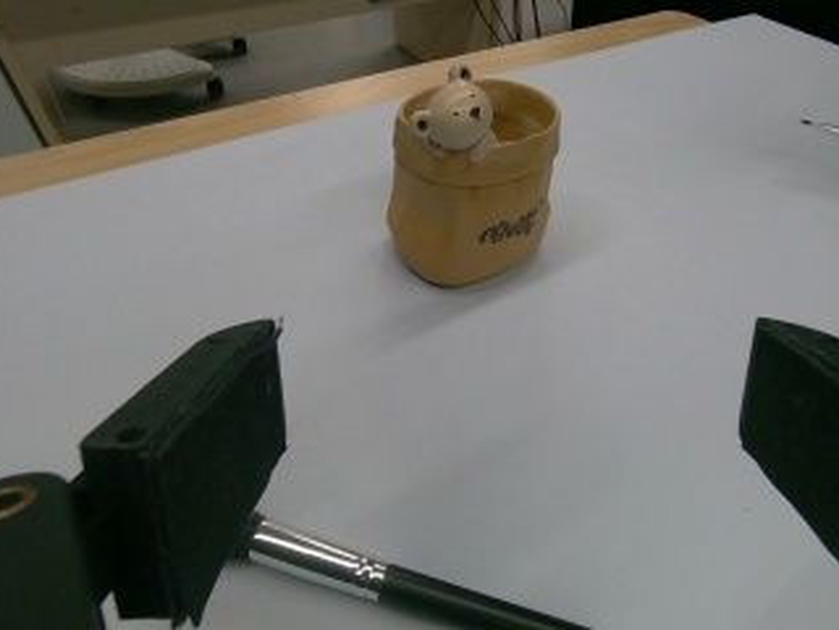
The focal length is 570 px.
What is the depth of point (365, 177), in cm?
36.6
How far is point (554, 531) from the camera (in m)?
0.20
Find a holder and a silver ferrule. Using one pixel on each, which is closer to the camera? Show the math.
Holder: pixel (475, 198), depth ≈ 25.7 cm
Silver ferrule: pixel (318, 557), depth ≈ 19.0 cm
Compare the depths: 19.0 < 25.7
Answer: silver ferrule
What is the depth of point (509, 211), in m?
0.27
